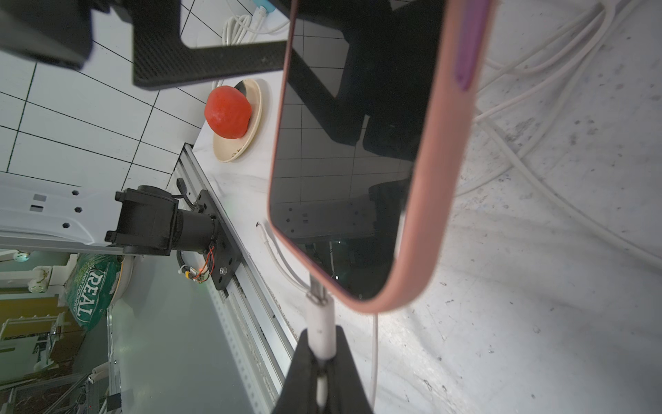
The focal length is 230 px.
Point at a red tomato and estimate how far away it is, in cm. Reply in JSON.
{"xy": [228, 109], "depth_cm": 37.8}
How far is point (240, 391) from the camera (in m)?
0.304
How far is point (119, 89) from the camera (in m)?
0.486
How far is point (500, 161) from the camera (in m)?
0.178
